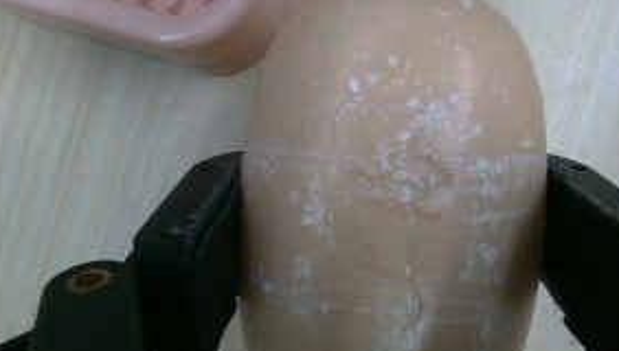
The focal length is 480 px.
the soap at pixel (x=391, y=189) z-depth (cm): 7.2
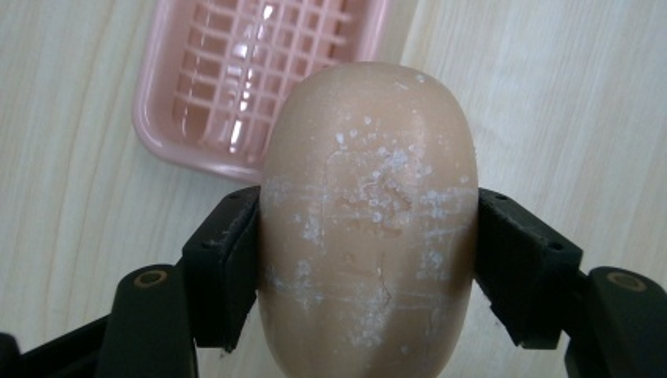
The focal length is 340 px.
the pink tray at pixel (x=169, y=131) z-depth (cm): 13.4
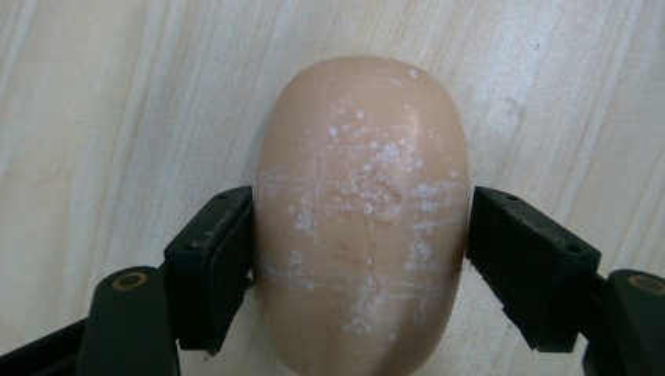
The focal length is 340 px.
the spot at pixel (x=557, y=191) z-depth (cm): 10.8
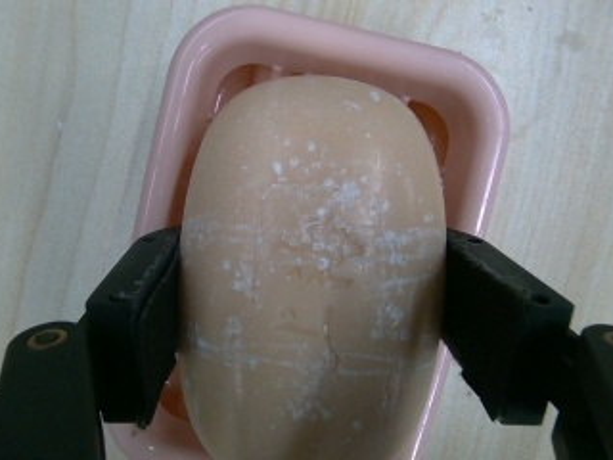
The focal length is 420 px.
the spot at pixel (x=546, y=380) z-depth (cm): 7.3
